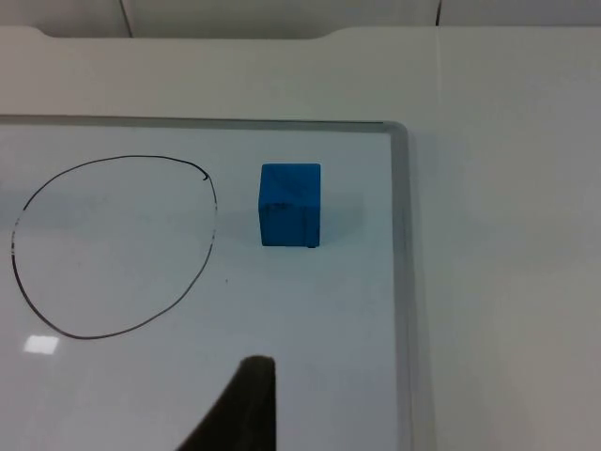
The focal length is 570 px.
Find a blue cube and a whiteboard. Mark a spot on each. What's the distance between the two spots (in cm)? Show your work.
Blue cube: pixel (291, 185), depth ~ 46.0 cm
Whiteboard: pixel (114, 240), depth ~ 49.9 cm
Offset in the image plane ~ 16.1 cm
Depth offset = 49.9 - 46.0 = 3.9 cm
Distance = sqrt(offset in the image plane**2 + depth offset**2) = sqrt(16.1**2 + 3.9**2) = 16.6 cm
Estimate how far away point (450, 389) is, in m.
0.398
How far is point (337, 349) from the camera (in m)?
0.418
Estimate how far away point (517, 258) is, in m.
0.471
